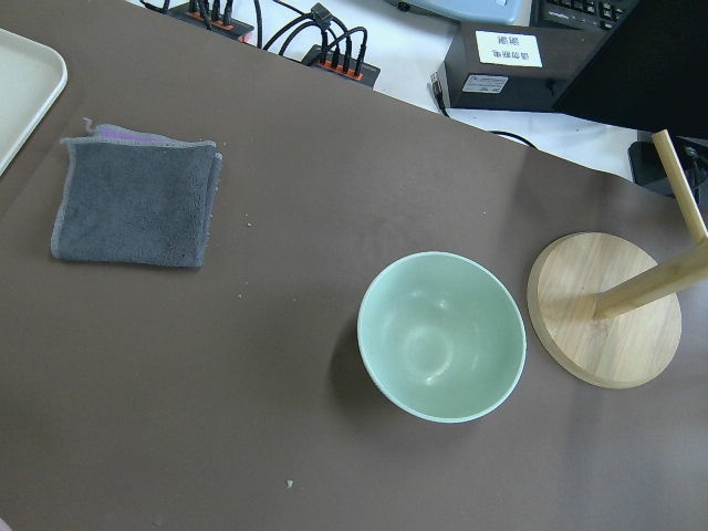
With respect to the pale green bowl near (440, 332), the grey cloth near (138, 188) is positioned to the left in the frame.
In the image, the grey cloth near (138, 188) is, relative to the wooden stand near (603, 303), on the left.
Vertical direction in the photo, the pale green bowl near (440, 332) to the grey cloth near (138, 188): up.
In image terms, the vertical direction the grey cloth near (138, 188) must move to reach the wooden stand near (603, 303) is down.
